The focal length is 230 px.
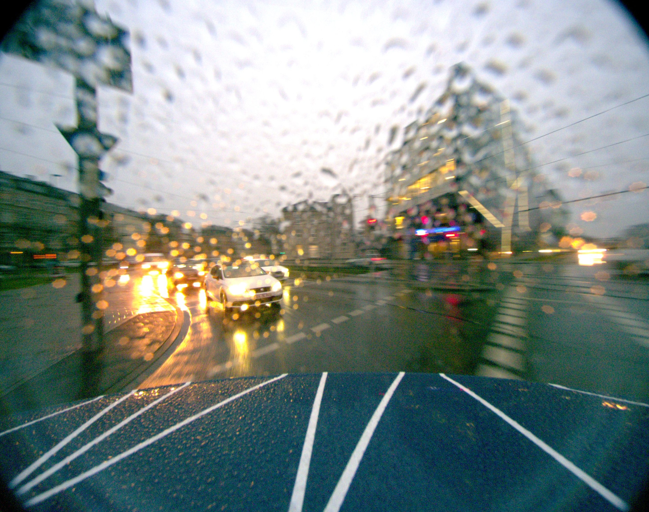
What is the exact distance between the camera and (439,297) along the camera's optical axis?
319 inches

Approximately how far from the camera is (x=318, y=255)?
55.9 meters

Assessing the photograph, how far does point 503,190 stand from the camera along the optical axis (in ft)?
118

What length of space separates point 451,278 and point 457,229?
26498 millimetres

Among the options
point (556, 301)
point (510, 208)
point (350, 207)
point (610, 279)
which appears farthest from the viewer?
point (350, 207)

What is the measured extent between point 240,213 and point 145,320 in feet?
55.0

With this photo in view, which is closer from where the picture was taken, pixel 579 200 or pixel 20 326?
pixel 20 326

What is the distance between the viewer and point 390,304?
7293 mm

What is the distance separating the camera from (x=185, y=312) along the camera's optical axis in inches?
298

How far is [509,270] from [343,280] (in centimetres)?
1248

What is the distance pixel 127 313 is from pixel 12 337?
2.29 m

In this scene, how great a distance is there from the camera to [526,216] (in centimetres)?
4950

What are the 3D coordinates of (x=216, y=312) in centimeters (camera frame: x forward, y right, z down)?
(733, -352, 174)

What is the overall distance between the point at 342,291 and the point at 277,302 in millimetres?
3728

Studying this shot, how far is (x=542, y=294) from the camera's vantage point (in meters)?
7.64

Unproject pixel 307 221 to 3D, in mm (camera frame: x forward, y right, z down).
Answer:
(55265, -4556, -9018)

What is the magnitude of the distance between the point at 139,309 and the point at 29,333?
2640 millimetres

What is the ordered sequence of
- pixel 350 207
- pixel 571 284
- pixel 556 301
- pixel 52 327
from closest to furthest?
1. pixel 52 327
2. pixel 556 301
3. pixel 571 284
4. pixel 350 207

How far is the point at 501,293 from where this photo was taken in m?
7.94

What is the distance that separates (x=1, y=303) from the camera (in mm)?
8935

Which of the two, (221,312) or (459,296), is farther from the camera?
(459,296)

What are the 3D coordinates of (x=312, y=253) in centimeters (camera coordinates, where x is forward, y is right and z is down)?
(5582, -332, -131)

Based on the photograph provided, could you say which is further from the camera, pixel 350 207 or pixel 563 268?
pixel 350 207
